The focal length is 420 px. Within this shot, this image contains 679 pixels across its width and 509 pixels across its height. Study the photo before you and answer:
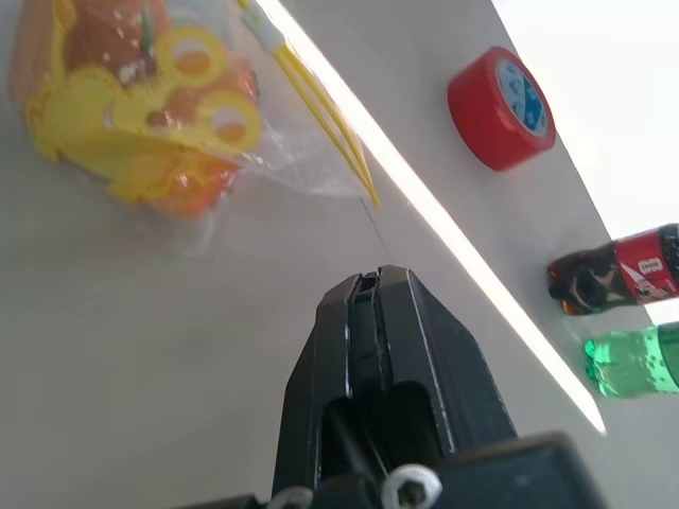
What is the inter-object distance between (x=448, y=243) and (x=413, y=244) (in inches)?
1.55

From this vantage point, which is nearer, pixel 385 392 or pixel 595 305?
pixel 385 392

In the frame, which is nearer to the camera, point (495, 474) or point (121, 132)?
point (495, 474)

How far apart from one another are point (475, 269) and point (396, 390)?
0.881ft

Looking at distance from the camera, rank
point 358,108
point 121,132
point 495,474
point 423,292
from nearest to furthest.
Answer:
1. point 495,474
2. point 423,292
3. point 121,132
4. point 358,108

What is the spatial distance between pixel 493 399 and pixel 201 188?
124 millimetres

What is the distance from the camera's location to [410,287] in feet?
0.250

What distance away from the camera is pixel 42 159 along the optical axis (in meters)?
0.149

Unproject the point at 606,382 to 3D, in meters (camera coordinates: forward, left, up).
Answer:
(0.353, -0.233, -0.110)

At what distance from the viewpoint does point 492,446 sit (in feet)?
0.172

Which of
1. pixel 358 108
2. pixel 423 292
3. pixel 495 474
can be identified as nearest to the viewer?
pixel 495 474

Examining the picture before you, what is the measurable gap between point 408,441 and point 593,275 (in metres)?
0.343

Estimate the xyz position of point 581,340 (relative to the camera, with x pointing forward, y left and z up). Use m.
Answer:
(0.387, -0.232, -0.081)

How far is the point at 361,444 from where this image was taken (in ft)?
0.209

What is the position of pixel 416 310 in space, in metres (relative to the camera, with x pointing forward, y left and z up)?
(0.071, -0.014, -0.009)

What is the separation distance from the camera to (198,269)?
17.3 cm

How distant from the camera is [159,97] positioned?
130 millimetres

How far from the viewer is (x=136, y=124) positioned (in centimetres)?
12.9

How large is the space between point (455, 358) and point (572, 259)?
34.6 cm

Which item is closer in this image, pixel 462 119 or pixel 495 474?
pixel 495 474

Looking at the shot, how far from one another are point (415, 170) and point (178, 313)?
19.5 centimetres

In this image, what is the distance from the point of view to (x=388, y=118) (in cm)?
29.4

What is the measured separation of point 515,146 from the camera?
0.341 metres
